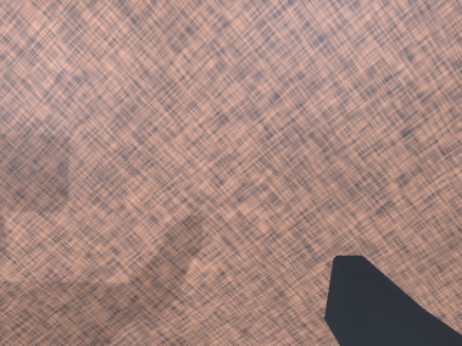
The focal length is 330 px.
Looking down the gripper's axis, the fingertips are behind the point at (405, 184) by 12 centimetres.
Looking down the gripper's axis, the fingertips are behind the point at (104, 106) by 12 centimetres.
The point at (405, 184) lies to the gripper's right.
